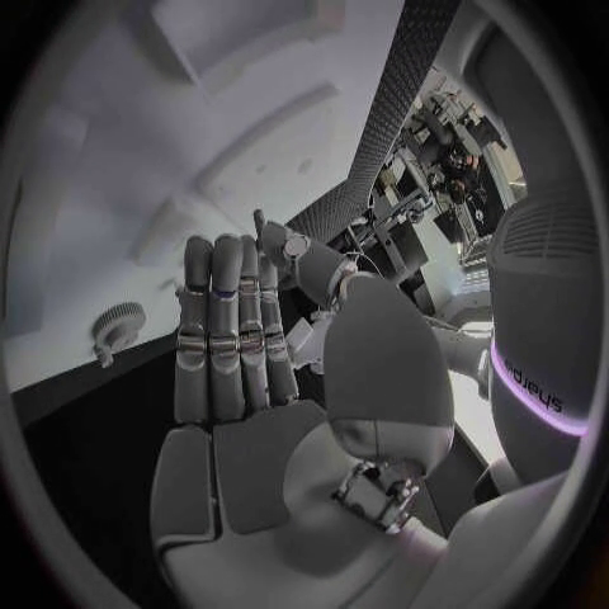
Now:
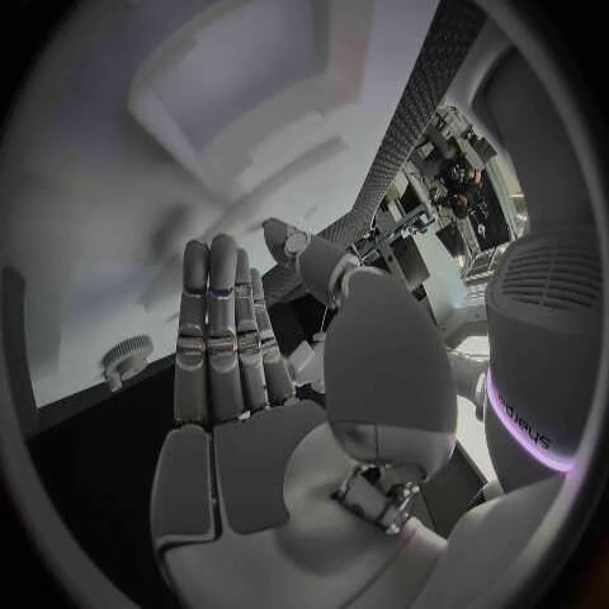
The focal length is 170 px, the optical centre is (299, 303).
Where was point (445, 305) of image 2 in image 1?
[444, 291]
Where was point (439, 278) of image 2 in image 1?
[437, 265]
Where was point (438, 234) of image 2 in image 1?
[436, 220]
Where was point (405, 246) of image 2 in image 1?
[403, 232]
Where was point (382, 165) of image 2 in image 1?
[376, 129]
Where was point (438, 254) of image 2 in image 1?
[436, 240]
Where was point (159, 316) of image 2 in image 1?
[150, 279]
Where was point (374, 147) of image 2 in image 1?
[366, 105]
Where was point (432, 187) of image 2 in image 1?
[429, 173]
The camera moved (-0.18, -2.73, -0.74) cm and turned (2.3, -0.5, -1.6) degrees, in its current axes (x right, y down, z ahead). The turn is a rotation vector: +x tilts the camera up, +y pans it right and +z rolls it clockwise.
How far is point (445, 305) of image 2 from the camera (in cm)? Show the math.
Same point in image 1: (444, 291)
Lens distortion: too large to triangulate
Depth by eye: about 280.2 cm
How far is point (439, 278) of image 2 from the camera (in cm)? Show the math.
Same point in image 1: (437, 265)
Lens distortion: too large to triangulate
Depth by eye: about 264.9 cm
